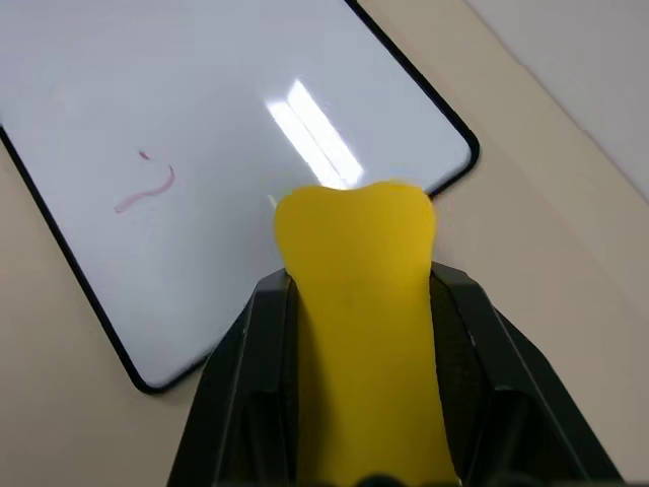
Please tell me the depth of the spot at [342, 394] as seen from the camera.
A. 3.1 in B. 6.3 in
A. 3.1 in

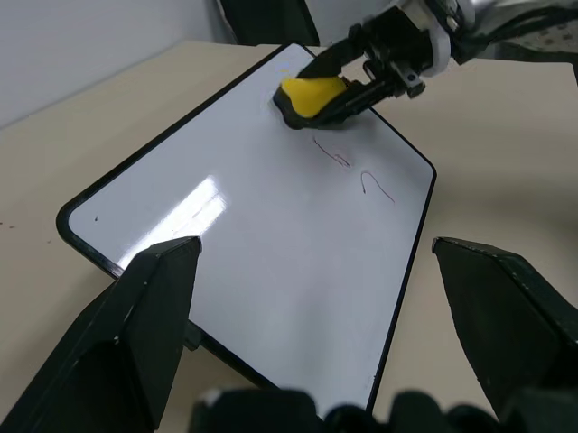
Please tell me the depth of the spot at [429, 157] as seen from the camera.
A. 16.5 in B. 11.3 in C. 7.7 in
A. 16.5 in

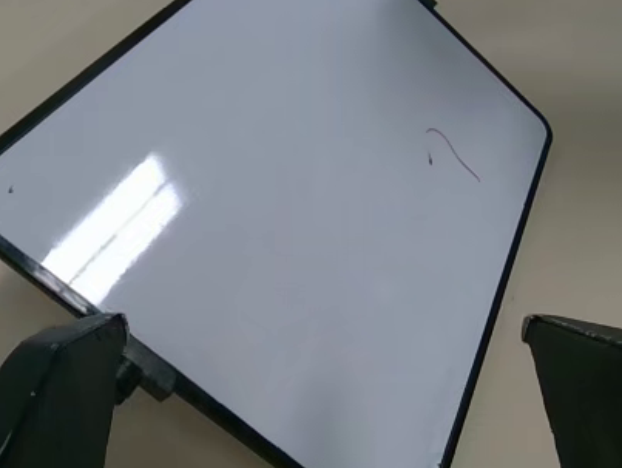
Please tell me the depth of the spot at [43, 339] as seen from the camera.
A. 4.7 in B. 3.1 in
B. 3.1 in

